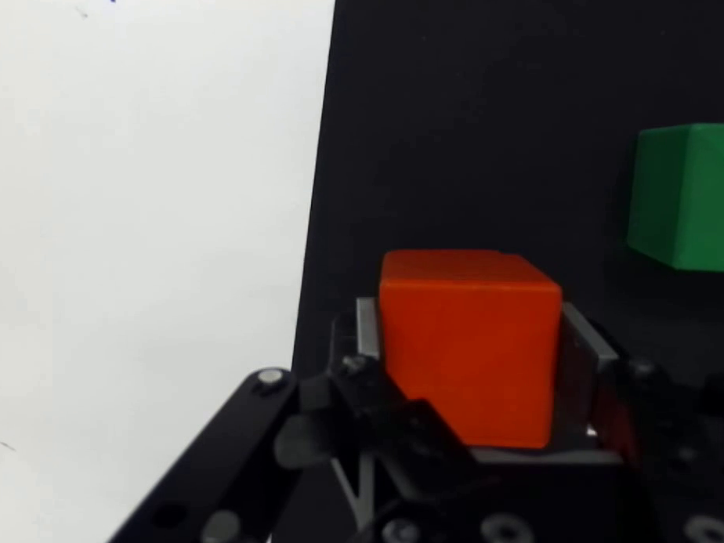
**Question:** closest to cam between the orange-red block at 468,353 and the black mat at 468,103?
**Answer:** the orange-red block

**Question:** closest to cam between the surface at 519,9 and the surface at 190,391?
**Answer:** the surface at 519,9

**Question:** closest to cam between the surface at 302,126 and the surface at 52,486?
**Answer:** the surface at 302,126

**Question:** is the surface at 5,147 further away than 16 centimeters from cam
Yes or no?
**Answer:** yes

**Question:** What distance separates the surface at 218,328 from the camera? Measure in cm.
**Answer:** 27.3 centimeters

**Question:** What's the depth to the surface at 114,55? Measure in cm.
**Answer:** 25.1 centimeters

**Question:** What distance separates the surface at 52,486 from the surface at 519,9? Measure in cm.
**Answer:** 34.6 centimeters

